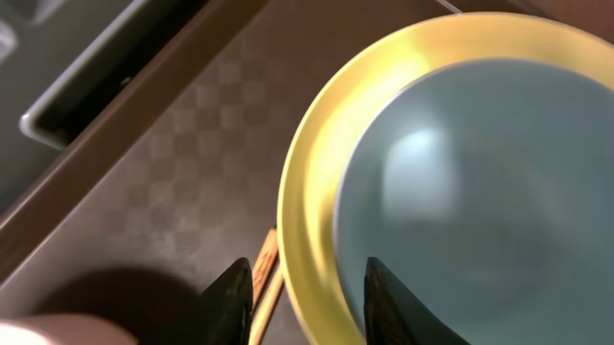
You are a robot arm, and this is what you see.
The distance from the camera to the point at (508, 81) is 5.2 in.
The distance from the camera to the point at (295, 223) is 5.5 in.
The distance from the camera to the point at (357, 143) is 5.7 in.
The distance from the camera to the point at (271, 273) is 5.8 in.
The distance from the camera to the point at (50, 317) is 5.1 in.
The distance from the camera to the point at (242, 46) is 6.6 in.
